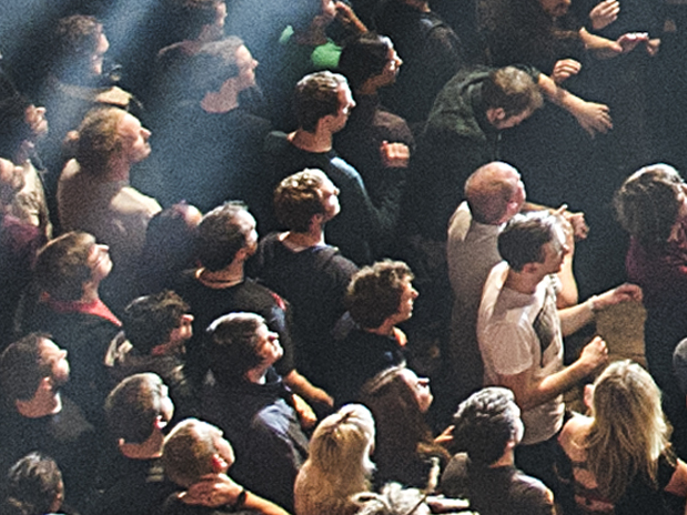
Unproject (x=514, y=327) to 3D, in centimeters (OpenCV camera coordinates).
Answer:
(64, 26, 750)

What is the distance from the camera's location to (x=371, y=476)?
728cm

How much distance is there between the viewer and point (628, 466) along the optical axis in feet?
23.2

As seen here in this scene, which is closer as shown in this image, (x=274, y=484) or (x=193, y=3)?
(x=274, y=484)

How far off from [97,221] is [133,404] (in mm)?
1118

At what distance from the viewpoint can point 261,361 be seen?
288 inches

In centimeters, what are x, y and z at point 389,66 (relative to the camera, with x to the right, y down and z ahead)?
(19, -78, 832)

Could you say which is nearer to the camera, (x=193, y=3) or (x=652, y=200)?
(x=652, y=200)

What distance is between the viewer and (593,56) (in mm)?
8508

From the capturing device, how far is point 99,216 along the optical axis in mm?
8151

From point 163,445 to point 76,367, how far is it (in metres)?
0.69

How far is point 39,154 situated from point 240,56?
918 mm

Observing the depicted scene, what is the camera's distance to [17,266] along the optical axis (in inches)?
323

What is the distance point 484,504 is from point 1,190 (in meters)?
2.51

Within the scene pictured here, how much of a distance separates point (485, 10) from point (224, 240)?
1.76 m

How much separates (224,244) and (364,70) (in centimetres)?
110

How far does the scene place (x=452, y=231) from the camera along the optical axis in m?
7.90

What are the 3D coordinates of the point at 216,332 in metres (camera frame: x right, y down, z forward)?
(-0.45, 0.27, 7.34)

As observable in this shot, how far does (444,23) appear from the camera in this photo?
8679 mm

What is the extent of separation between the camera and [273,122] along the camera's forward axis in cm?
847

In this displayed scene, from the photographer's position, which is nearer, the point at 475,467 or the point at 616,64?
the point at 475,467
